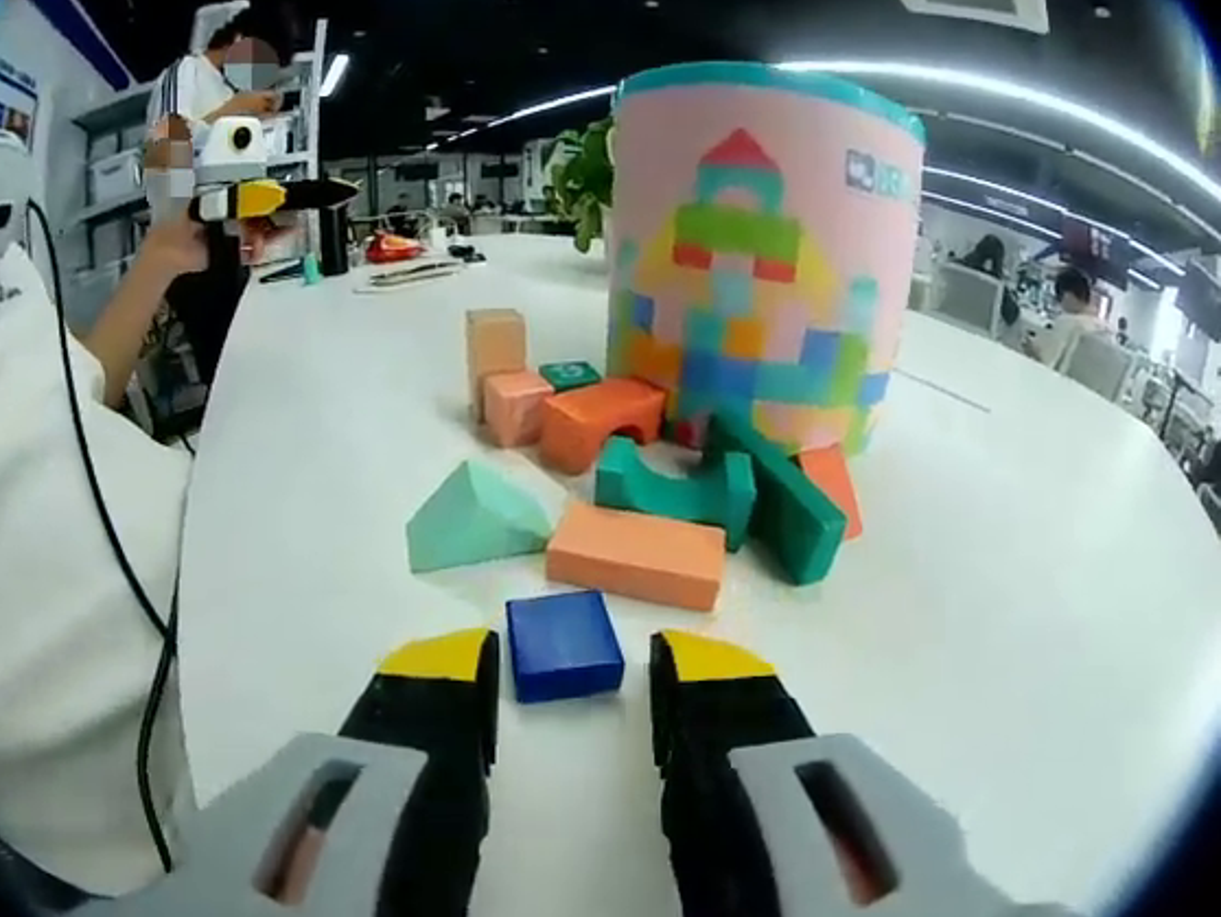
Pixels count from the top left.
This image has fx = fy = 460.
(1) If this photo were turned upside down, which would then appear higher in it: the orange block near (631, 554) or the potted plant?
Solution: The orange block
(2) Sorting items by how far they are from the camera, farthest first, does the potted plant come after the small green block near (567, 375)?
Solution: No
